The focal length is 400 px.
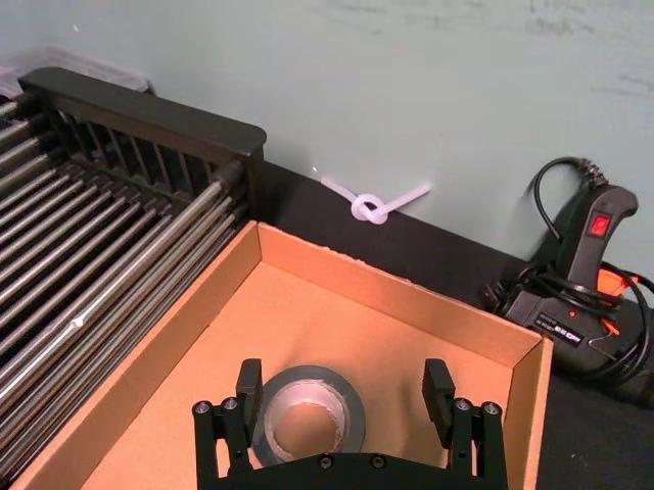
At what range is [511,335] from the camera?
23.3 centimetres

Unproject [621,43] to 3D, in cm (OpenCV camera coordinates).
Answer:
(14.4, -10.2, 19.6)

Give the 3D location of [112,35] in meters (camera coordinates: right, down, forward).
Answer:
(-0.213, -0.213, 0.392)

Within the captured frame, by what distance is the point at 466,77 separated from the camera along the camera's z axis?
9.65 inches

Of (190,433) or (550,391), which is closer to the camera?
(190,433)

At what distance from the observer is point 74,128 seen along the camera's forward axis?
12.79 inches

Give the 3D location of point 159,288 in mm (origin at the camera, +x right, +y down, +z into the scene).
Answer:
(-97, 21, 230)

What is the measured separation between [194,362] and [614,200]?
10.42 inches

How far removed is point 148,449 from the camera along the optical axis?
0.215m

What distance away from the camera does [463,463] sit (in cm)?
14.0

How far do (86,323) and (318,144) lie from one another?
23.0 centimetres

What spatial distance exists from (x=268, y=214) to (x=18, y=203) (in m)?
0.206

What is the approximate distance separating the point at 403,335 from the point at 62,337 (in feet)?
0.624

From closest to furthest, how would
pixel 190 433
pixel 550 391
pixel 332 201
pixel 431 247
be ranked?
pixel 190 433 < pixel 550 391 < pixel 431 247 < pixel 332 201

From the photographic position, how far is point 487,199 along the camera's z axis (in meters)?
0.294

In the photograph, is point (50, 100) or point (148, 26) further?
point (148, 26)

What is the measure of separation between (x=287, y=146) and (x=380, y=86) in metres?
0.117

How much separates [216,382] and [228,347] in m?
0.023

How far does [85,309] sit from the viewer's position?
183mm

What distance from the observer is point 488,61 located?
0.765ft

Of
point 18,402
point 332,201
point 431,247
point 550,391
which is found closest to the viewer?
point 18,402

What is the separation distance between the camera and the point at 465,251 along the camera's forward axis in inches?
12.51

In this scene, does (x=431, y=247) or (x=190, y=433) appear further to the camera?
(x=431, y=247)
